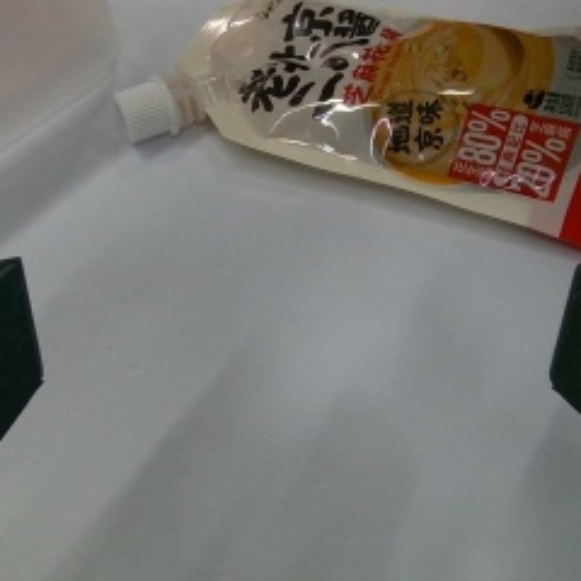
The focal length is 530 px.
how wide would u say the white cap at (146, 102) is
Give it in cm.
Approximately 1.8 cm.
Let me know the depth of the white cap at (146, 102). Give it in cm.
Approximately 17.3 cm.
